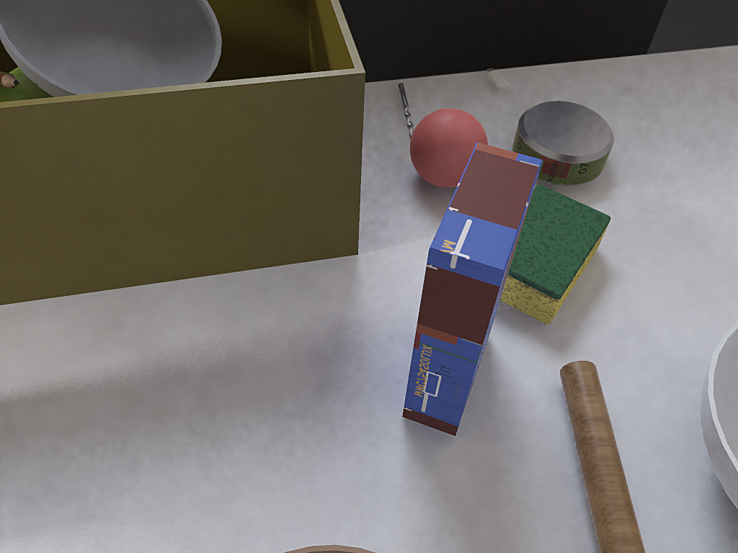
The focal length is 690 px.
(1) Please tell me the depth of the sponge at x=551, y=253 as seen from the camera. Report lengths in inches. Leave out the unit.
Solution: 20.1
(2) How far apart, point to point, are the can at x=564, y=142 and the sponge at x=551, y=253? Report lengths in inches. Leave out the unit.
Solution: 5.4
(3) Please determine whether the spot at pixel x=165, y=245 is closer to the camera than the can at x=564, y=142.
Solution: Yes.
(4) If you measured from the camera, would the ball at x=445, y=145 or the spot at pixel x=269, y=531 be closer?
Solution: spot at pixel x=269, y=531
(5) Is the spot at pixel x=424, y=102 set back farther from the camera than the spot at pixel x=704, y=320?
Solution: Yes.
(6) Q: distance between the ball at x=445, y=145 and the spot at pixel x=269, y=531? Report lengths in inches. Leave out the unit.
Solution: 12.6
